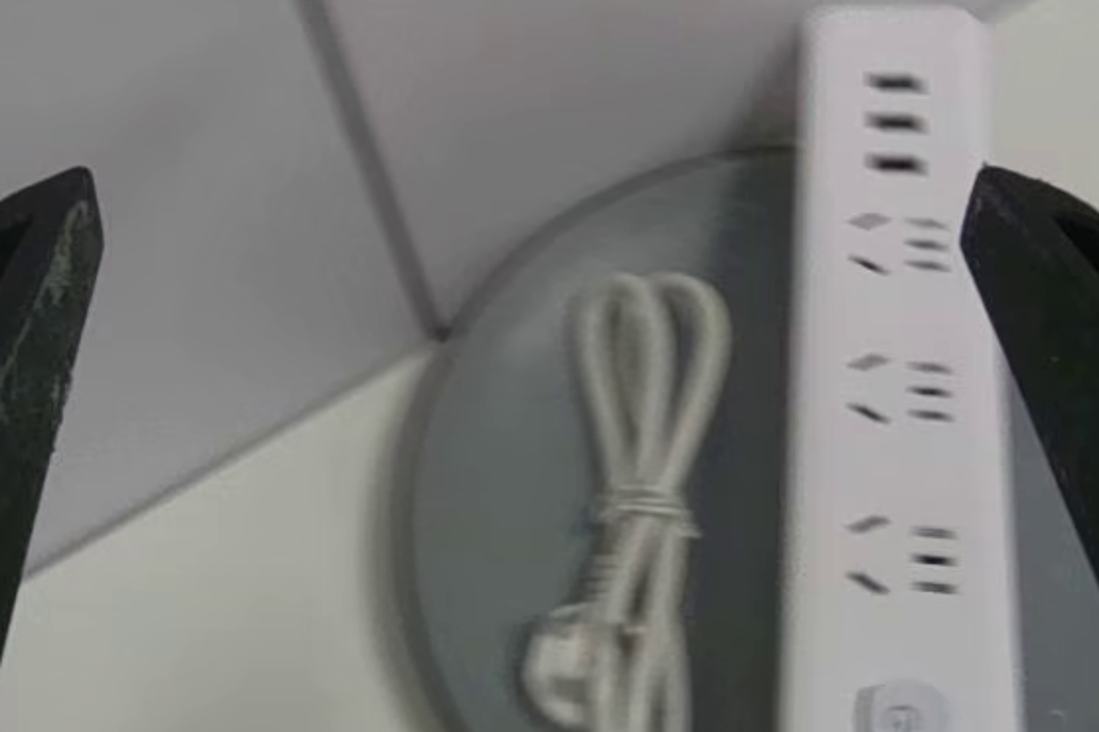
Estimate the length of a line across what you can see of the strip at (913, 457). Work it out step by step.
Actual span ~ 5.0 cm
Edge pixels: (788, 457), (1009, 457)
Span in pixels = 1009 - 788 = 221 px
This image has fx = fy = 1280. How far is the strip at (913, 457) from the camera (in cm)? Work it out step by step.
Depth = focal length * actual span / span in pixels = 1280 * 5.0 / 221 = 29.0 cm
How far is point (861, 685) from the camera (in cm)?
27.7
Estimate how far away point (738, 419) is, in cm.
36.3
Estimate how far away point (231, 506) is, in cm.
39.0
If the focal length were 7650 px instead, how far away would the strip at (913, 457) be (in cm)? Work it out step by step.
Depth = focal length * actual span / span in pixels = 7650 * 5.0 / 221 = 173.1 cm
